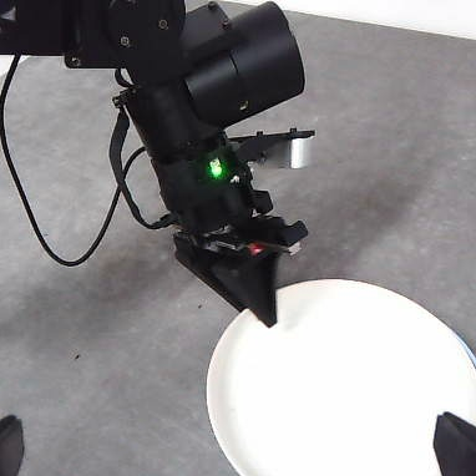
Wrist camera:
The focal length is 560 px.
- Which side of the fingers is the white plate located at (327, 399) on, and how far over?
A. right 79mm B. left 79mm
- A
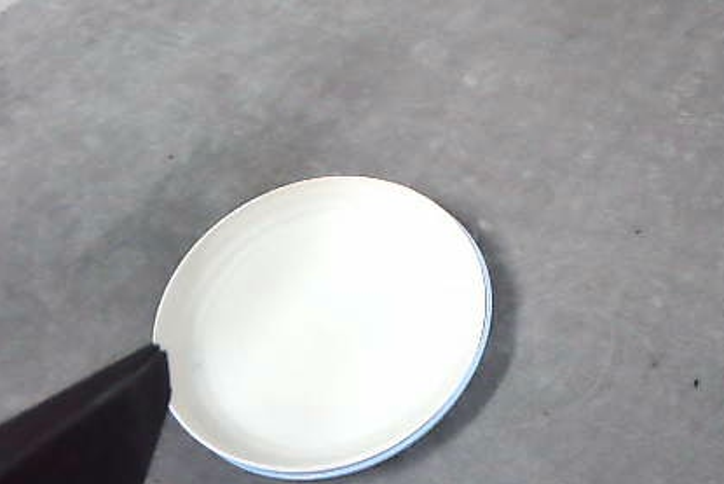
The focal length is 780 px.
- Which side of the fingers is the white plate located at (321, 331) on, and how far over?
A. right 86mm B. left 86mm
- B
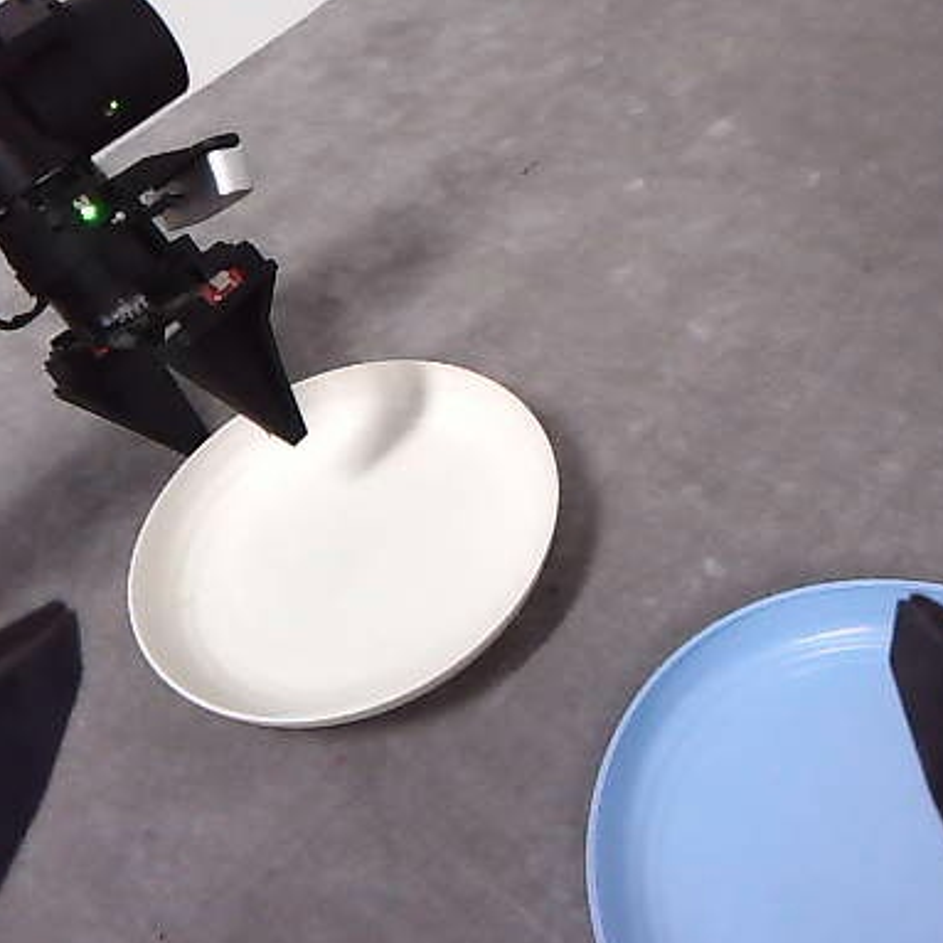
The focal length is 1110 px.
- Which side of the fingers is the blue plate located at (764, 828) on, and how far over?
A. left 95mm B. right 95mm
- B
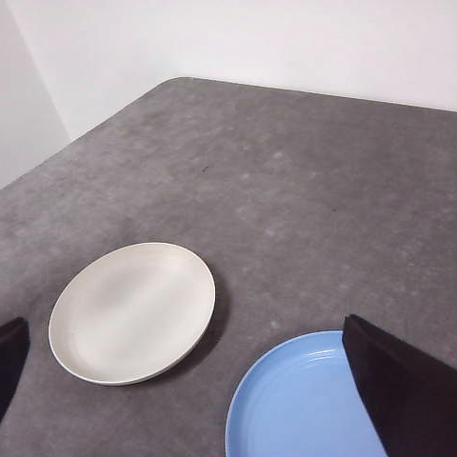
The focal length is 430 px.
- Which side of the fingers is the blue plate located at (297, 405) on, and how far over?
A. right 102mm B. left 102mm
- A
